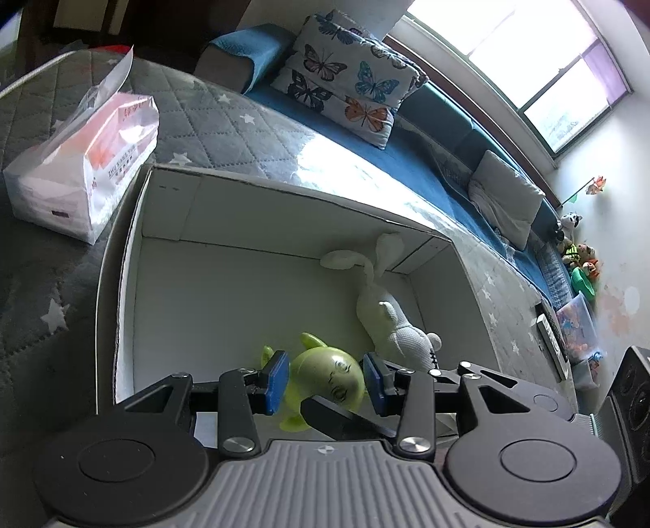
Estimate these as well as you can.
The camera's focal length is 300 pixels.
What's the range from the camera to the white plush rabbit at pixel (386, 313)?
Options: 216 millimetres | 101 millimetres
216 millimetres
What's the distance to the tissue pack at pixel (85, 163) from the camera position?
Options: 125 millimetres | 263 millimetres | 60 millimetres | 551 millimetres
125 millimetres
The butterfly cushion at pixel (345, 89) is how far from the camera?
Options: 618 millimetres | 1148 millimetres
1148 millimetres
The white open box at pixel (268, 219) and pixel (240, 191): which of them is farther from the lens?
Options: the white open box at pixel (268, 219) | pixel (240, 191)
the white open box at pixel (268, 219)
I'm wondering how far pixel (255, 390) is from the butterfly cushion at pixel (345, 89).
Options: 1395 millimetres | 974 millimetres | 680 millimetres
1395 millimetres
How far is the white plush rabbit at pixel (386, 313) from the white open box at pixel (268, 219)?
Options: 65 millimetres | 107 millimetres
107 millimetres
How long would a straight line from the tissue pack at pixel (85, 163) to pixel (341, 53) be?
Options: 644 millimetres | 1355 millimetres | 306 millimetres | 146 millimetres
1355 millimetres
